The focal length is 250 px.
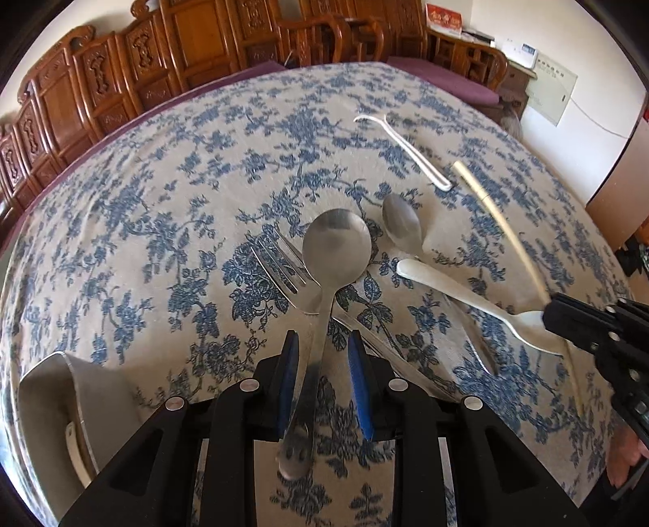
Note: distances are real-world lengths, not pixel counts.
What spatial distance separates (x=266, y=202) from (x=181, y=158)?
6.07 inches

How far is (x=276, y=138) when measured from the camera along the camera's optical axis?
24.1cm

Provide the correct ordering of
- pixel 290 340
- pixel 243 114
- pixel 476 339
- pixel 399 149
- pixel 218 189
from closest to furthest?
pixel 290 340, pixel 476 339, pixel 218 189, pixel 399 149, pixel 243 114

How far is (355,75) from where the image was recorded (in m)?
0.366

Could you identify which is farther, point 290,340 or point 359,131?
point 359,131

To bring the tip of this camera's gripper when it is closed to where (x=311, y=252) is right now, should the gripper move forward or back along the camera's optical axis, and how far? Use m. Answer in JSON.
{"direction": "forward", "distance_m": 0.023}

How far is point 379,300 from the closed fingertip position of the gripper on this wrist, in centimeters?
4.4

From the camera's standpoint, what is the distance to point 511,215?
186 mm

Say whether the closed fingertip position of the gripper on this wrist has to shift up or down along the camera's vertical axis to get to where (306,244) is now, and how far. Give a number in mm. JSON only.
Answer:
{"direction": "up", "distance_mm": 55}

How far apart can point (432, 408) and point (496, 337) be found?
108mm

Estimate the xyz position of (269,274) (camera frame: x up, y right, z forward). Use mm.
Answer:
(1, -36, 160)

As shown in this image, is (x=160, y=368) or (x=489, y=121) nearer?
(x=160, y=368)

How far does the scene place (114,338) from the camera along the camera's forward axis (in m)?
0.137

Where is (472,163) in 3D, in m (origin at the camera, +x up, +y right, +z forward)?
(0.126, 0.166, 0.223)

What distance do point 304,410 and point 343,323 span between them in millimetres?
55

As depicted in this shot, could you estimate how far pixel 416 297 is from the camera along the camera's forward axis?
0.151m

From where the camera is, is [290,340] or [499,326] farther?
[499,326]

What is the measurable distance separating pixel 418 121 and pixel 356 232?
23.0 cm

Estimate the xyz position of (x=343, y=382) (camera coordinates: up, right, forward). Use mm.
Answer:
(-58, 11, 128)

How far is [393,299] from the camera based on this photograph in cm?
15.0

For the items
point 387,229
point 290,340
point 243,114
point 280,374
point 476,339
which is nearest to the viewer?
point 280,374

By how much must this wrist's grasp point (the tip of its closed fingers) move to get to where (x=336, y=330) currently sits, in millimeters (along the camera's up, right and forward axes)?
(3, 8, 12)

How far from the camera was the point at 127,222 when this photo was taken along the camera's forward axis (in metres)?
0.191

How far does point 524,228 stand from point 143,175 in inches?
16.80

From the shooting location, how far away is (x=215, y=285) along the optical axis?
158 millimetres

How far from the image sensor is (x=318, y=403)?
0.122 meters

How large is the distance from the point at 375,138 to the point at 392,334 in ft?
0.689
